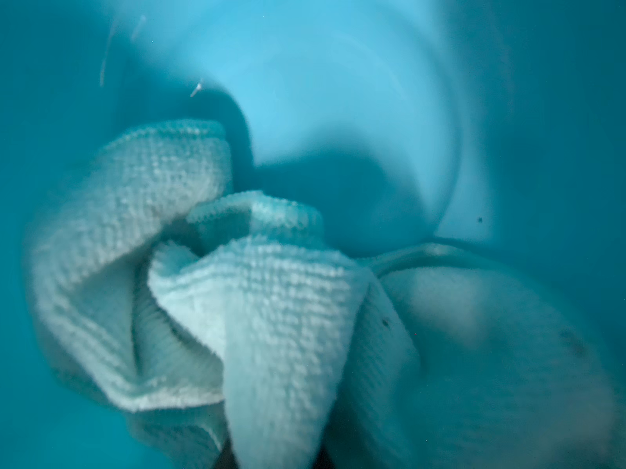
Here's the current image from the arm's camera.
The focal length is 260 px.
Along the viewing direction, how far away is the surface at <64, 19> in centimetres? -> 6.6 cm
Along the viewing direction, how far away is the surface at <438, 138> in centimetres? -> 9.7 cm
Along the viewing direction, how far away is the surface at <376, 243> in centimetres? -> 11.2 cm
Along the viewing direction, how far away is the surface at <63, 223> in centimetres? -> 5.8 cm
Along the viewing direction, how far away is the surface at <213, 73> in centimetres? -> 8.2 cm
